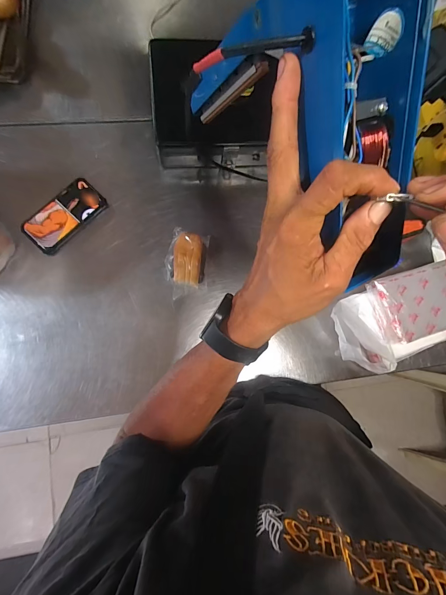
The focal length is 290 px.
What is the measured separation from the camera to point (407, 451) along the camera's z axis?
1374 mm

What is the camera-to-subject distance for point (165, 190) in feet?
2.17

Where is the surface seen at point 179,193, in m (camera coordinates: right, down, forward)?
(-0.098, -0.236, 0.658)

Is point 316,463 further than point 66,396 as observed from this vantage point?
No

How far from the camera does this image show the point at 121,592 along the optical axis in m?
0.16

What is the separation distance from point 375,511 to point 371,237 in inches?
8.14

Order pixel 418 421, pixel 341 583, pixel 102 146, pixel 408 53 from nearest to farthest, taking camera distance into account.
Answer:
pixel 341 583
pixel 408 53
pixel 102 146
pixel 418 421

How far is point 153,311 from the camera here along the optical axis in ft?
1.95

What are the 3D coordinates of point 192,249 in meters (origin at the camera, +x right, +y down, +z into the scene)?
(-0.061, -0.096, 0.587)

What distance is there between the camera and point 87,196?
601 millimetres

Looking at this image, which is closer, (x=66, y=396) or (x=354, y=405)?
(x=66, y=396)

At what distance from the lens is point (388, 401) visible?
4.547 feet

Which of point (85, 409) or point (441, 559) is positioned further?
point (85, 409)

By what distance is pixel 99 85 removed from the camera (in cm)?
68.3

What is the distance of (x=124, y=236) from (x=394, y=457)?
5.155 ft

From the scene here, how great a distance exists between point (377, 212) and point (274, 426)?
258mm

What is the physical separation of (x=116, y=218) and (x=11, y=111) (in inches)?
13.70

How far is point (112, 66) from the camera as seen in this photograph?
2.306ft

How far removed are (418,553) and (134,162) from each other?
0.73 m

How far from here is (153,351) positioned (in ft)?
1.91

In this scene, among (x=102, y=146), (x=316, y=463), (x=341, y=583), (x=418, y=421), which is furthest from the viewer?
(x=418, y=421)

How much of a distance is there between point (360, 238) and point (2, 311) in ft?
2.09

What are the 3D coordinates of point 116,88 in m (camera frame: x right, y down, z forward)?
(-0.265, -0.518, 0.722)
